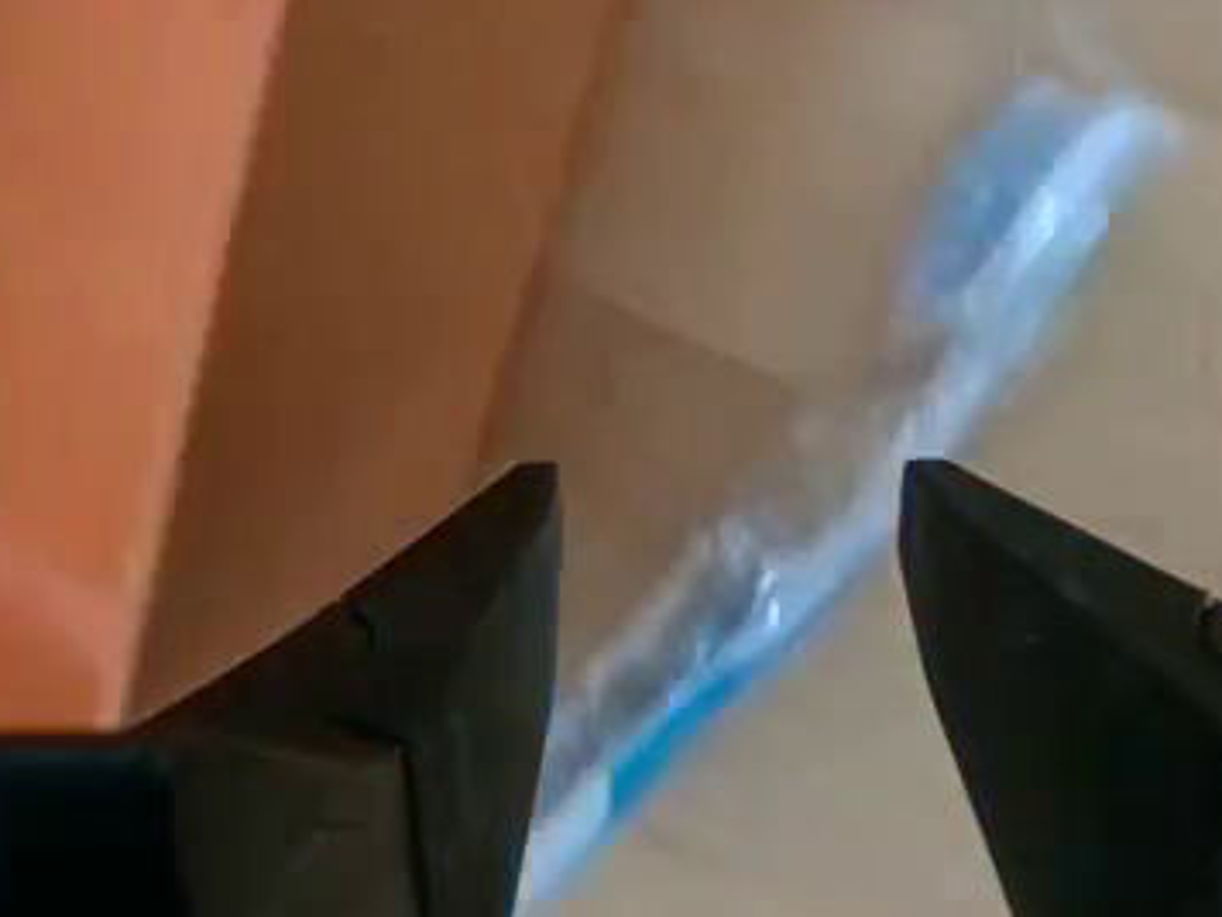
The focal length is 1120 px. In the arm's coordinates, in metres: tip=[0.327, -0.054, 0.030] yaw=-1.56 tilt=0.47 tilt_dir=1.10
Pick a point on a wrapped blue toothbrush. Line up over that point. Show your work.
Wrapped blue toothbrush: at (925, 393)
Spot straight below the gripper: (816, 428)
Error right in the picture ≈ 0.013 m
Error up in the picture ≈ 0.006 m
Picture right, in the arm's axes = (cos(yaw), sin(yaw)) = (cos(-1.56), sin(-1.56)) = (0.011, -1.000)
Picture up, in the arm's axes = (-sin(yaw), cos(yaw)) = (1.000, 0.011)
Move = error right × picture right + error up × picture up = 0.013 × (0.011, -1.000) + 0.006 × (1.000, 0.011) = (0.006, -0.013) m
New position = tip + move = (0.327, -0.054) + (0.006, -0.013) = (0.333, -0.067) m
Distance to move = √(0.006² + (-0.013)²) = 0.014 m
Lined up before moving (within 0.02 m)? 0.014 < 0.02, so yes
